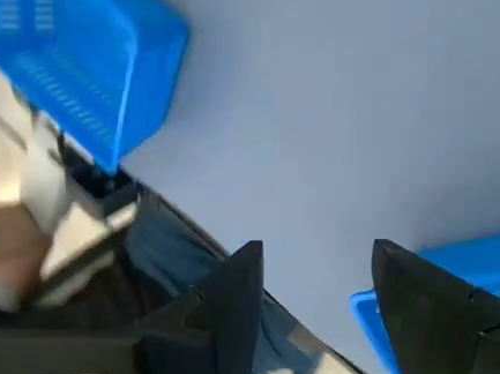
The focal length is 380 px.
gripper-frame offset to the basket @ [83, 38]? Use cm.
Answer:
left 17 cm / up 7 cm / forward 23 cm
